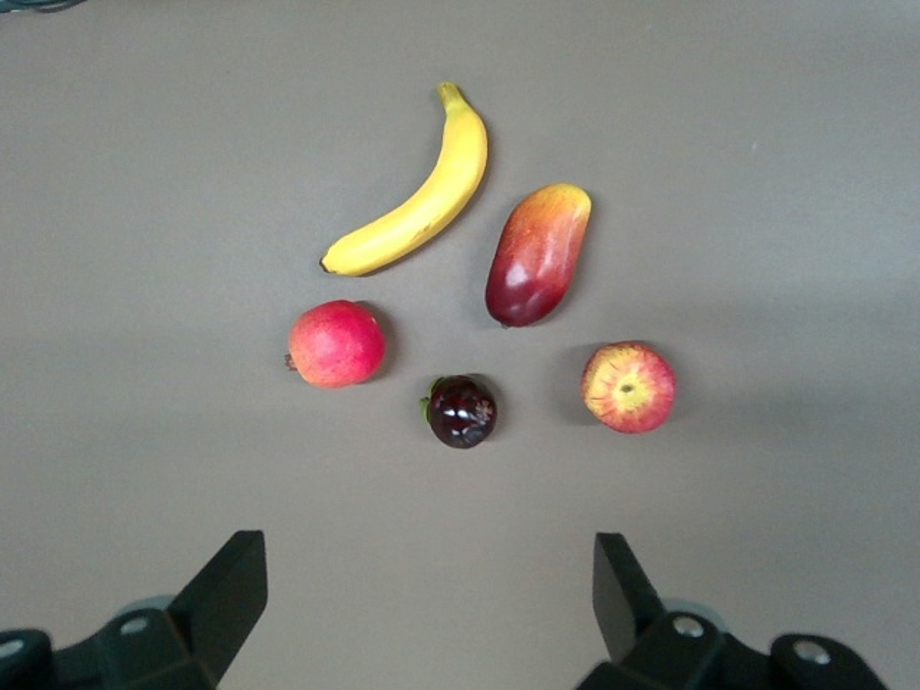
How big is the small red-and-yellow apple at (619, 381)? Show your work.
Actual size ≈ 7.0 cm
Edges: (586, 365), (671, 407)
Size in pixels = √((671 − 586)² + (407 − 365)²) = 95 px
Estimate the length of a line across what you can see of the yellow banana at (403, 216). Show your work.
Actual size ≈ 16.4 cm
Edges: (364, 274), (475, 111)
Size in pixels = √((475 − 364)² + (274 − 111)²) = 197 px
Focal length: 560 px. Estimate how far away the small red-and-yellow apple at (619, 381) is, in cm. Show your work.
Distance from the camera = focal length × actual size ÷ size in pixels = 560 × 7.0 ÷ 95 = 41.3 cm
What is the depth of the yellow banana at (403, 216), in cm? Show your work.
Distance from the camera = focal length × actual size ÷ size in pixels = 560 × 16.4 ÷ 197 = 46.6 cm
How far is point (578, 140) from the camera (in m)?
0.464
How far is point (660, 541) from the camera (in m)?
0.487
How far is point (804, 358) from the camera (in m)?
0.451
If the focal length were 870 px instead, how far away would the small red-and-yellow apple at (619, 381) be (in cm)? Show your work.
Distance from the camera = focal length × actual size ÷ size in pixels = 870 × 7.0 ÷ 95 = 64.1 cm
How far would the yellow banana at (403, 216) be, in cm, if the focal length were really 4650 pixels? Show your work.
Distance from the camera = focal length × actual size ÷ size in pixels = 4650 × 16.4 ÷ 197 = 387.1 cm
